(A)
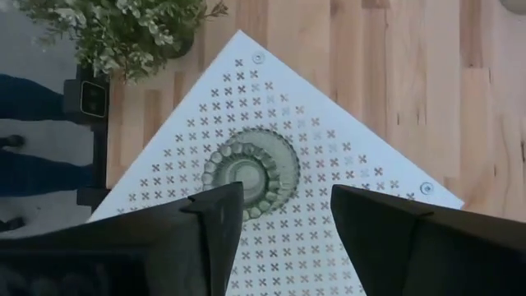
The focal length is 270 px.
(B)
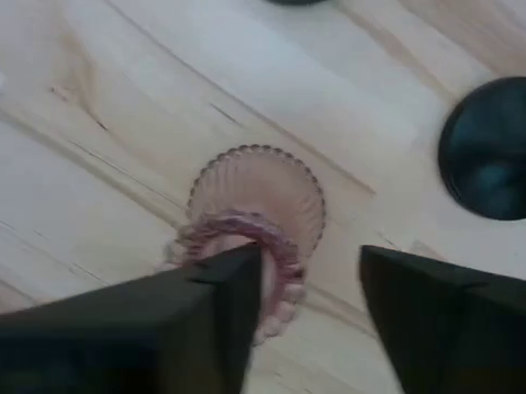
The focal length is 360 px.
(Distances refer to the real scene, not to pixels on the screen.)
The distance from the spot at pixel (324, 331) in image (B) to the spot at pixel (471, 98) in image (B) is 5.3 inches.
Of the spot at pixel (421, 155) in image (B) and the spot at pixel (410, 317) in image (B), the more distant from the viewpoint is the spot at pixel (421, 155) in image (B).
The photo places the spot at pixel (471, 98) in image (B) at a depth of 6.3 inches.
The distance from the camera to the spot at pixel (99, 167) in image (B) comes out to 7.1 inches.
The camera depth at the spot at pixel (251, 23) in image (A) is 14.9 inches.
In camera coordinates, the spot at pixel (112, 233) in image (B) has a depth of 7.3 inches.
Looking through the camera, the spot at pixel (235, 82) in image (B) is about 6.7 inches away.
